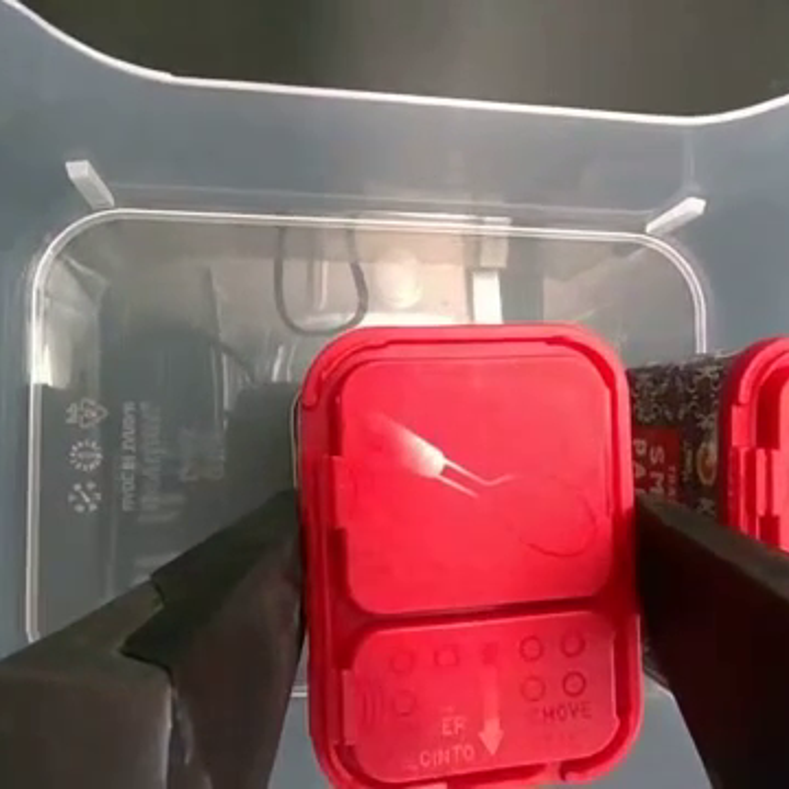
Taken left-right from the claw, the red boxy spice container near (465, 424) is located 0.003 meters to the left.
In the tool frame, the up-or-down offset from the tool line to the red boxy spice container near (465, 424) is 0.019 meters up.
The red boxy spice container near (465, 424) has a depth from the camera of 0.094 meters.
